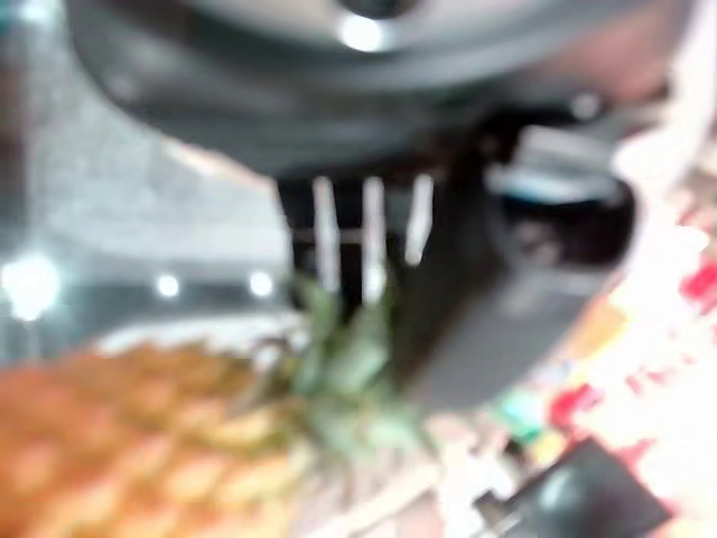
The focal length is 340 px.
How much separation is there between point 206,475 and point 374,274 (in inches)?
2.67

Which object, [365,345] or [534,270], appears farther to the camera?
[365,345]

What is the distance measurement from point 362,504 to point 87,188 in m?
0.492

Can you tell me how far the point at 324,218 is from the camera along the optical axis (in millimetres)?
98

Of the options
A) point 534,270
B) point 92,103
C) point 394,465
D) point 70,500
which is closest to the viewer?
point 534,270

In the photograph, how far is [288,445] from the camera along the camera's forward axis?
96mm

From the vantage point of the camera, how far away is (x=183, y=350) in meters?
0.112

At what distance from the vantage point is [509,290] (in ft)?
0.129

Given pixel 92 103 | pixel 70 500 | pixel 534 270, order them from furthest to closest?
pixel 92 103 → pixel 70 500 → pixel 534 270

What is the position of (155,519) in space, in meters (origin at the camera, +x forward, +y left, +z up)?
(0.079, 0.051, -0.055)

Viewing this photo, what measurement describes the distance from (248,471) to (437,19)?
0.104 metres

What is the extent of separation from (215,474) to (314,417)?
28 mm

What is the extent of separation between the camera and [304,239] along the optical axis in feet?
0.332

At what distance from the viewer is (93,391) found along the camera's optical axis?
0.093m

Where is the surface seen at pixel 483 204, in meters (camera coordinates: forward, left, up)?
(0.042, -0.014, 0.010)

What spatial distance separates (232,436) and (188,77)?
0.087 m

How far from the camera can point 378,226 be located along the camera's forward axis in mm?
104

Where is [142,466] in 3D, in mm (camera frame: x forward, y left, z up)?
(83, 57, -45)

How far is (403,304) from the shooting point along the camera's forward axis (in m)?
0.069

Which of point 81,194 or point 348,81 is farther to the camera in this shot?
point 81,194

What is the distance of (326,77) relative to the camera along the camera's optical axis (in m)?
0.039

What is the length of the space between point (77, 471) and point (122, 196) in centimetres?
45.8
